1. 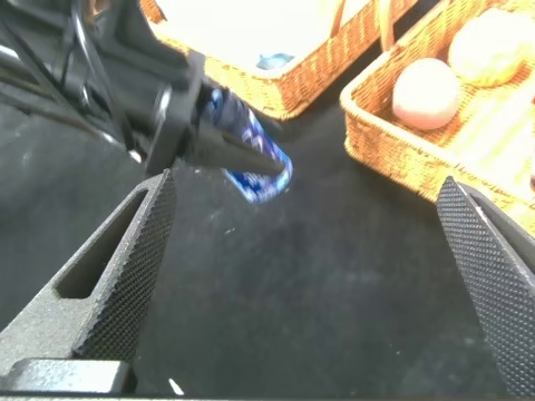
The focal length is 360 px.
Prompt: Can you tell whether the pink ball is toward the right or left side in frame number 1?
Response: right

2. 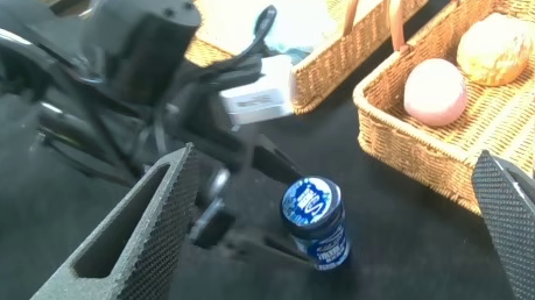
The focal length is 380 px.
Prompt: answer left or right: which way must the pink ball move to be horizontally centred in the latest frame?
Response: left

